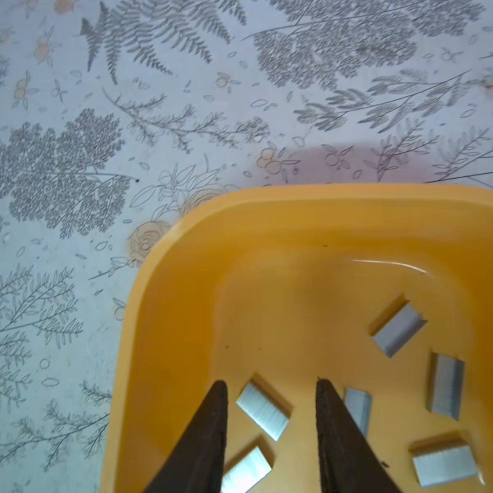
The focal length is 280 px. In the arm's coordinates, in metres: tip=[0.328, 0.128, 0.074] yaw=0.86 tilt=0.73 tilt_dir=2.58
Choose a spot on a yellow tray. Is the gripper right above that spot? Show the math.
Yellow tray: pixel (263, 290)
Going straight down, the gripper lands at: (282, 367)
Offset right in the picture ≈ -0.010 m
Offset up in the picture ≈ 0.039 m
Picture right, in the arm's axes = (cos(yaw), sin(yaw)) = (cos(0.86), sin(0.86)) = (0.652, 0.758)
Picture up, in the arm's axes = (-sin(yaw), cos(yaw)) = (-0.758, 0.652)
Move = offset right × picture right + offset up × picture up = -0.010 × (0.652, 0.758) + 0.039 × (-0.758, 0.652) = (-0.036, 0.018) m
Target = tip + move = (0.328, 0.128) + (-0.036, 0.018) = (0.292, 0.146) m
Distance to move = √((-0.036)² + 0.018²) = 0.040 m
Lined up (within 0.02 m)? 0.040 ≥ 0.02, so no
